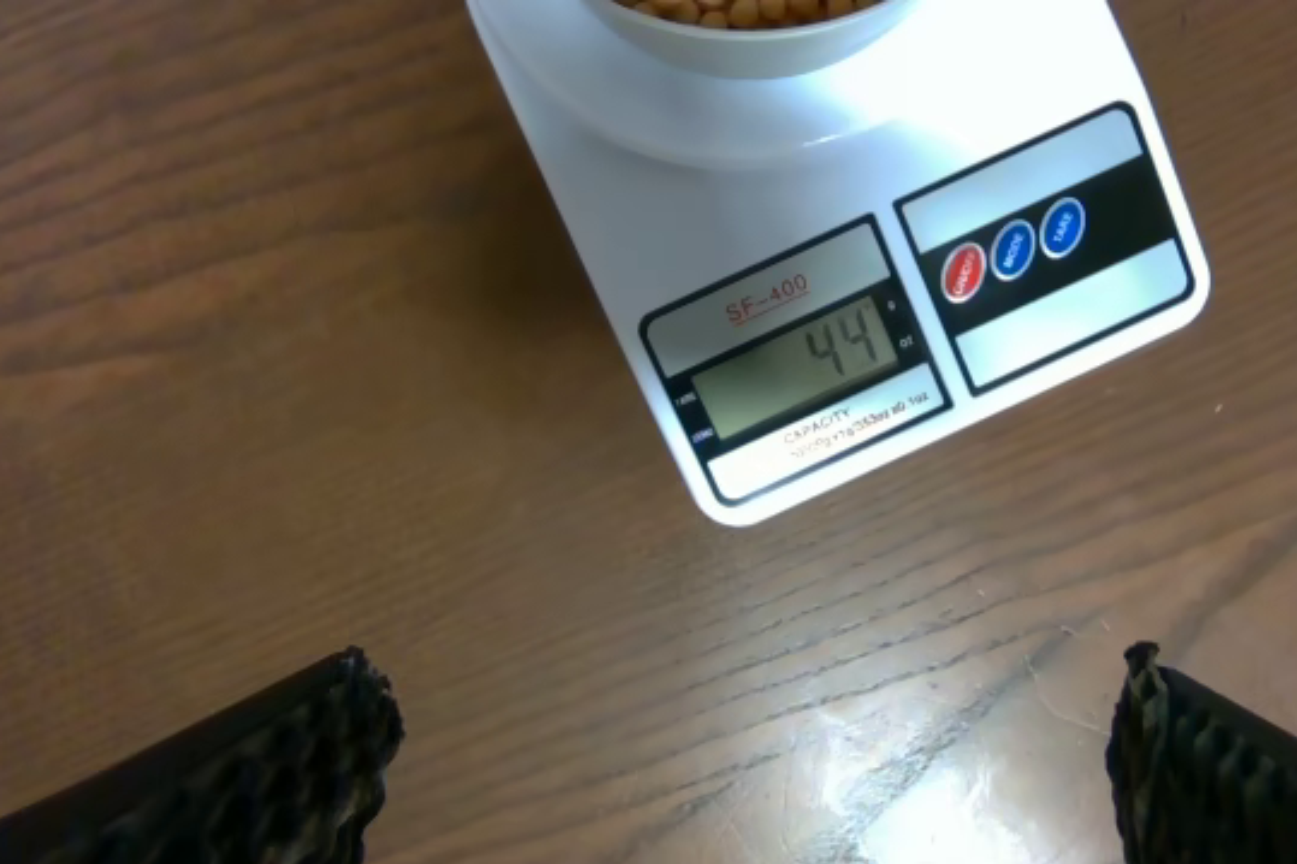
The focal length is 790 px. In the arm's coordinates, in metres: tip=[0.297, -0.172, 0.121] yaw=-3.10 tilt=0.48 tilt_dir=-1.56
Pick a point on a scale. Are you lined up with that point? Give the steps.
Scale: pixel (884, 232)
Going straight down, the gripper lands at: (748, 562)
Error right in the image ≈ 0.035 m
Error up in the image ≈ 0.089 m
Image right, in the arm's axes = (cos(yaw), sin(yaw)) = (cos(-3.10), sin(-3.10)) = (-0.999, -0.042)
Image up, in the arm's axes = (-sin(yaw), cos(yaw)) = (0.042, -0.999)
Move = error right * image right + error up * image up = 0.035 * (-0.999, -0.042) + 0.089 * (0.042, -0.999) = (-0.031, -0.090) m
Goal = tip + move = (0.297, -0.172) + (-0.031, -0.090) = (0.266, -0.262) m
Distance to move = sqrt((-0.031)^2 + (-0.090)^2) = 0.095 m
Lined up (within 0.02 m)? 0.095 >= 0.02, so no
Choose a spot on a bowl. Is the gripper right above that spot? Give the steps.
Bowl: pixel (783, 51)
Going straight down, the gripper lands at: (748, 562)
Error right in the image ≈ 0.006 m
Error up in the image ≈ 0.109 m
Image right, in the arm's axes = (cos(yaw), sin(yaw)) = (cos(-3.10), sin(-3.10)) = (-0.999, -0.042)
Image up, in the arm's axes = (-sin(yaw), cos(yaw)) = (0.042, -0.999)
Move = error right * image right + error up * image up = 0.006 * (-0.999, -0.042) + 0.109 * (0.042, -0.999) = (-0.001, -0.109) m
Goal = tip + move = (0.297, -0.172) + (-0.001, -0.109) = (0.296, -0.281) m
Distance to move = sqrt((-0.001)^2 + (-0.109)^2) = 0.109 m
Lined up (within 0.02 m)? 0.109 >= 0.02, so no
